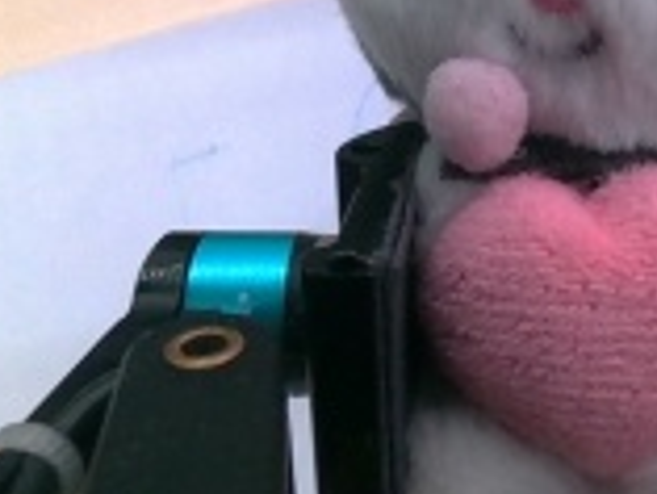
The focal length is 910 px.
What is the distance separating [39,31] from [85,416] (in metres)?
0.262

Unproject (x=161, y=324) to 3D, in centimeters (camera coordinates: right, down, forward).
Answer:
(-1.3, 0.6, 8.0)

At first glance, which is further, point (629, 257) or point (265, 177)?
point (265, 177)

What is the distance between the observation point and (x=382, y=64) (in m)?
0.074

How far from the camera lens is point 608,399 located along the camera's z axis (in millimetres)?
68

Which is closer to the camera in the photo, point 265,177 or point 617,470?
point 617,470

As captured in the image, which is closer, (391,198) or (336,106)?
(391,198)

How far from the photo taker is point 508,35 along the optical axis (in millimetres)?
64

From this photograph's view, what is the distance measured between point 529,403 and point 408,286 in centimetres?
1.5

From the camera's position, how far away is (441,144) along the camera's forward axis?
6.9 centimetres

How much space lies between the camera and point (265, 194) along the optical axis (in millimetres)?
260

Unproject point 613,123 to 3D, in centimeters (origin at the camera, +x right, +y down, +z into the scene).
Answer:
(2.1, -0.9, 6.5)

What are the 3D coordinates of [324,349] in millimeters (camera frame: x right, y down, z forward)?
(0, 8, 75)

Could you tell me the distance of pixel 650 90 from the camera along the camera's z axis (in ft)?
0.207

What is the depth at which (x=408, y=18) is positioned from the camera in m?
0.068

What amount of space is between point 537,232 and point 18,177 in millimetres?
226

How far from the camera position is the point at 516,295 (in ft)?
0.222

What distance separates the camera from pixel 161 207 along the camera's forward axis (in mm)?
261

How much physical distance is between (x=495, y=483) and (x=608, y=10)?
0.038 m

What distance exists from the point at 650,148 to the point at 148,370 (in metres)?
0.042

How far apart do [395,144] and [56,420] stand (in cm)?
4.0
